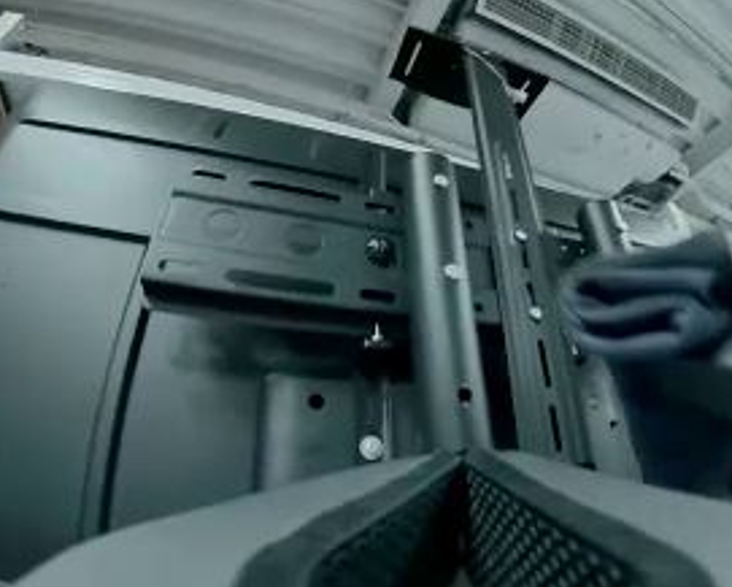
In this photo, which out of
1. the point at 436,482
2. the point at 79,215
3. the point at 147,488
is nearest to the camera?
the point at 436,482

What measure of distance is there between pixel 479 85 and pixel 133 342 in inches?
20.03

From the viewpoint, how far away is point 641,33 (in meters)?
1.341

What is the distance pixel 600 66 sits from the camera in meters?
1.273

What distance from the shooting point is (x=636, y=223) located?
67.3cm

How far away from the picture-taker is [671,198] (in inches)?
72.73

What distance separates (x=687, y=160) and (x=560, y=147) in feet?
3.482

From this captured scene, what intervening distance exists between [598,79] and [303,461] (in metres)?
1.725

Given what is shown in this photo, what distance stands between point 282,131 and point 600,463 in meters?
0.563

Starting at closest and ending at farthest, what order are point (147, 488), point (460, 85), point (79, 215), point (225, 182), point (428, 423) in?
point (428, 423) < point (147, 488) < point (225, 182) < point (79, 215) < point (460, 85)

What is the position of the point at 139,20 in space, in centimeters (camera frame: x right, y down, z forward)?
(-107.9, -117.9, 154.8)

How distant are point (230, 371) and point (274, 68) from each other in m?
1.814

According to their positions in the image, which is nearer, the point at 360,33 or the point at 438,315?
the point at 438,315

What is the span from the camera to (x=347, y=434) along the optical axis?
323 mm

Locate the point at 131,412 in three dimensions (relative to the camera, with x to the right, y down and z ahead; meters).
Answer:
(-0.193, 0.098, 0.321)

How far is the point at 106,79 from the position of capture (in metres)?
0.651

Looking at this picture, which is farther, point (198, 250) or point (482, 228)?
point (482, 228)

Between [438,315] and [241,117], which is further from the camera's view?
[241,117]

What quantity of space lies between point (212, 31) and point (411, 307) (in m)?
1.890

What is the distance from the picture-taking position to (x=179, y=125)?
48.9 cm

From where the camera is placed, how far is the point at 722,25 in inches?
46.80

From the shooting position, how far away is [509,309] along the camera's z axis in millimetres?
350

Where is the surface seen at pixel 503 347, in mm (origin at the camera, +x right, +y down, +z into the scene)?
(122, 50, 351)
